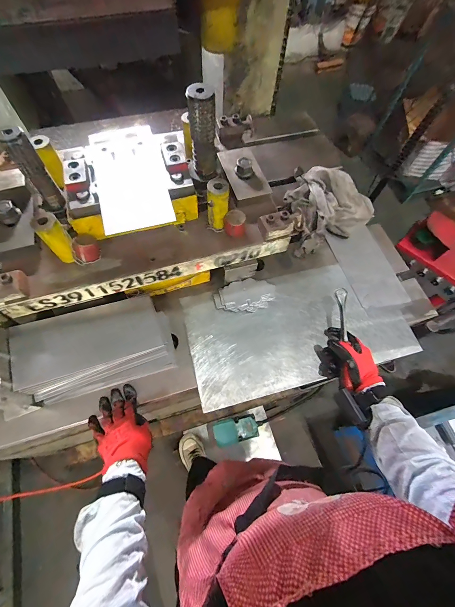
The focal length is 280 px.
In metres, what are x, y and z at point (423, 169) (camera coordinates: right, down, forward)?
(1.490, -1.018, 2.125)

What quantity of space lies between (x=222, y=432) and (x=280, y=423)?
1.003 ft

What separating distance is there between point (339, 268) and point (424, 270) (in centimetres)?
61.2

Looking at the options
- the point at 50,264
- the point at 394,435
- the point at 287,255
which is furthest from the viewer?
the point at 287,255

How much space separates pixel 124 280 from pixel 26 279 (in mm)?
167

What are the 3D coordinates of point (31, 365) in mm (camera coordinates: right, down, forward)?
(-355, 112, 505)

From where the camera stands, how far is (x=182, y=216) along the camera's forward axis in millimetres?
566

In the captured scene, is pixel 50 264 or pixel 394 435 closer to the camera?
pixel 394 435

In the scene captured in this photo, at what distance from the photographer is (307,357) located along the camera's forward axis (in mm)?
611

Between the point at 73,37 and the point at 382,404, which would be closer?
the point at 73,37

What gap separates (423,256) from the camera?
104.3 centimetres

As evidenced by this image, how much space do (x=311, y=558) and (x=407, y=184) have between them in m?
2.82

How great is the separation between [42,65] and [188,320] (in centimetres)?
46.3

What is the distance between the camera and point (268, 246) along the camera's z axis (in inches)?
23.37

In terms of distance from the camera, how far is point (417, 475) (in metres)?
0.38

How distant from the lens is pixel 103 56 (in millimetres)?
328

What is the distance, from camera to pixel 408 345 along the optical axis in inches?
24.55

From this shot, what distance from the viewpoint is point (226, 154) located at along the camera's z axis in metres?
0.64

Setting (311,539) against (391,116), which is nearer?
(311,539)

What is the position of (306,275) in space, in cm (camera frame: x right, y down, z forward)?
(19.8, -7.0, 70.3)

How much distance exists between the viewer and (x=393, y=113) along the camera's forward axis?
2142mm

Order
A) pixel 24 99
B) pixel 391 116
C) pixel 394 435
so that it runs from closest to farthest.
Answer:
1. pixel 394 435
2. pixel 24 99
3. pixel 391 116

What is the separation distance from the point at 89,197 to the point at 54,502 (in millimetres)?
1559
